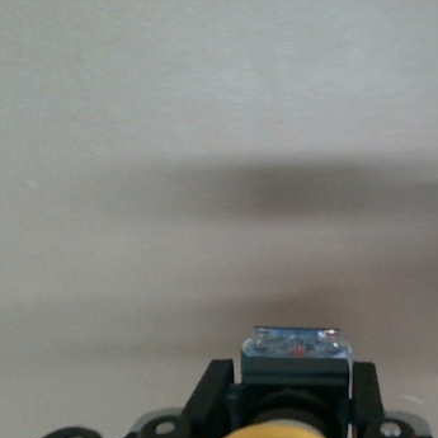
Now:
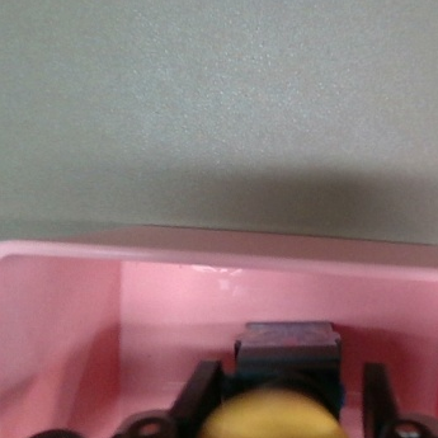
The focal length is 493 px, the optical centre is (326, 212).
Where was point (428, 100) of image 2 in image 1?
out of view
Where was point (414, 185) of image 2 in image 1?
out of view
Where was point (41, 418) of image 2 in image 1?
out of view
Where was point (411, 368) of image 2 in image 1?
out of view
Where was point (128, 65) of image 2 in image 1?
out of view
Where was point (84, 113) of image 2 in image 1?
out of view
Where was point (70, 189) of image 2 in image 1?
out of view
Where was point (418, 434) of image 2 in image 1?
on the gripper
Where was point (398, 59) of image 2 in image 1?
out of view
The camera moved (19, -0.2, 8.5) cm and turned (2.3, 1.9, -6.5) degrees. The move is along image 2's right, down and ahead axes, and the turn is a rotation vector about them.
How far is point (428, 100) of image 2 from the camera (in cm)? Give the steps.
In image 1: out of view, so can't triangulate
Depth by eye ≈ 18.4 cm
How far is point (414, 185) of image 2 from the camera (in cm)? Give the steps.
In image 1: out of view, so can't triangulate
Depth by eye ≈ 18.8 cm
